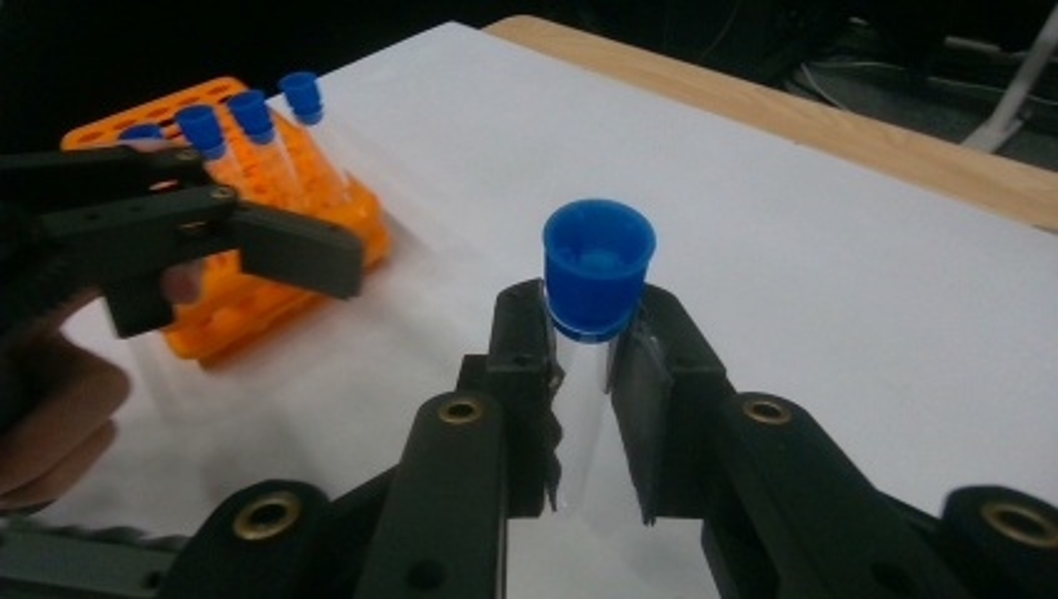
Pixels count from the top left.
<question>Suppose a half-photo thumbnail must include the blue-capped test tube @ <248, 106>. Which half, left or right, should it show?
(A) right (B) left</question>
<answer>(B) left</answer>
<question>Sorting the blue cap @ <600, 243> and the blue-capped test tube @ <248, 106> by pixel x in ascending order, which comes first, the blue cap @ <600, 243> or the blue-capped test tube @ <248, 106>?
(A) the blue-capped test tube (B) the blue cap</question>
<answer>(A) the blue-capped test tube</answer>
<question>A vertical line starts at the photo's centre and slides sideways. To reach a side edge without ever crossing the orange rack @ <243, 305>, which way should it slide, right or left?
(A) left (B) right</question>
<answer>(B) right</answer>
